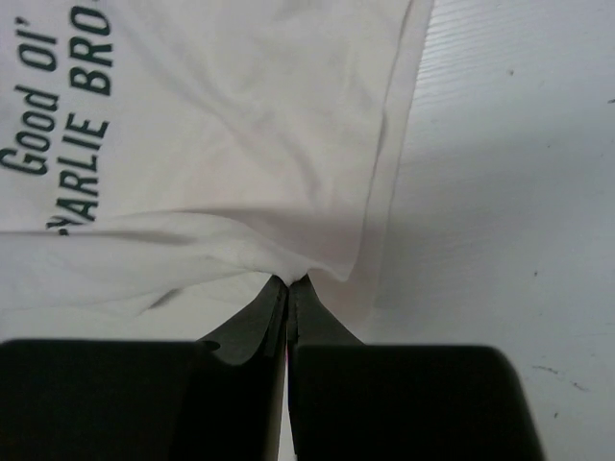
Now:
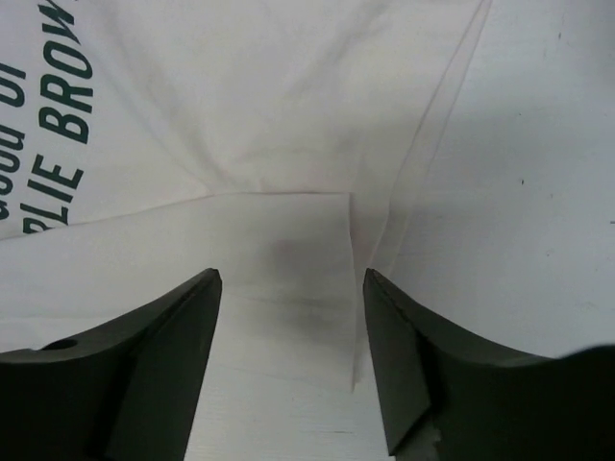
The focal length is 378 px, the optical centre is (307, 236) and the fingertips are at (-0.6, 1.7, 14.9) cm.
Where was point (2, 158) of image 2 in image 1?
[41, 120]
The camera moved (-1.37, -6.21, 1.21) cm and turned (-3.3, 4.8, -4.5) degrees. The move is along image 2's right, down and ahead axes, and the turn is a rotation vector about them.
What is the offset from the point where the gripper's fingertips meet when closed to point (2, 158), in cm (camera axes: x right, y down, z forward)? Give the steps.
Same point in image 1: (41, 120)
Lens distortion: small
Without the rotation = (41, 120) rotated by (3.3, -4.8, 4.5) degrees = (-4, 63)
Parallax in y = 63 − 158 = -95 px
Pixels from centre = 63 − 236 = -173 px
Depth = (focal length × move down − pixels from centre × move ahead) ÷ parallax = (378 × (-6.21) − (-173) × 1.21) ÷ (-95) = (-2347.38 − (-209.33)) ÷ (-95) = -2138.05 ÷ (-95) = 22.5 cm
Right of the camera ≈ -18.5 cm
Down from the camera ≈ -4.7 cm
From the fingertips = (right, down, depth) − fingertips = (-18.5, -4.7, 22.5) − (-0.6, 1.7, 14.9) = (-17.9, -6.4, 7.6) cm
Between the fingers? no
